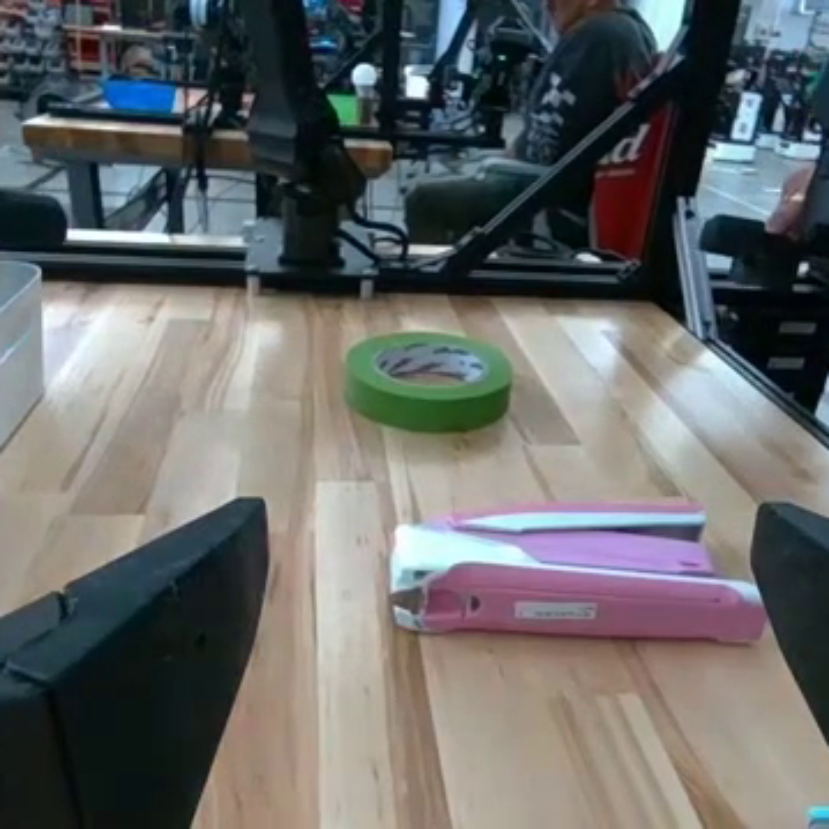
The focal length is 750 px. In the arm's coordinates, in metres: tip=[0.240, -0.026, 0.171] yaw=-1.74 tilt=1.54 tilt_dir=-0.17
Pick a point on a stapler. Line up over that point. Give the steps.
Stapler: at (557, 571)
Spot straight below the gripper: below the image
Gap right in the image ≈ 0.045 m
Gap up in the image ≈ 0.189 m
Image right, in the arm's axes = (cos(yaw), sin(yaw)) = (cos(-1.74), sin(-1.74)) = (-0.168, -0.986)
Image up, in the arm's axes = (-sin(yaw), cos(yaw)) = (0.986, -0.168)
Move = gap right × image right + gap up × image up = 0.045 × (-0.168, -0.986) + 0.189 × (0.986, -0.168) = (0.179, -0.076) m
Target = tip + move = (0.240, -0.026) + (0.179, -0.076) = (0.419, -0.102) m
Length of the move = √(0.179² + (-0.076)²) = 0.194 m
Lined up before moving (within 0.02 m)? 0.194 ≥ 0.02, so no
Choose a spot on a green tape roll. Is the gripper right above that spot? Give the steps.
Green tape roll: at (430, 379)
Spot straight below the gripper: below the image
Gap right in the image ≈ -0.020 m
Gap up in the image ≈ 0.424 m
Image right, in the arm's axes = (cos(yaw), sin(yaw)) = (cos(-1.74), sin(-1.74)) = (-0.168, -0.986)
Image up, in the arm's axes = (-sin(yaw), cos(yaw)) = (0.986, -0.168)
Move = gap right × image right + gap up × image up = -0.020 × (-0.168, -0.986) + 0.424 × (0.986, -0.168) = (0.421, -0.052) m
Target = tip + move = (0.240, -0.026) + (0.421, -0.052) = (0.661, -0.078) m
Length of the move = √(0.421² + (-0.052)²) = 0.424 m
Lined up (within 0.02 m)? 0.424 ≥ 0.02, so no
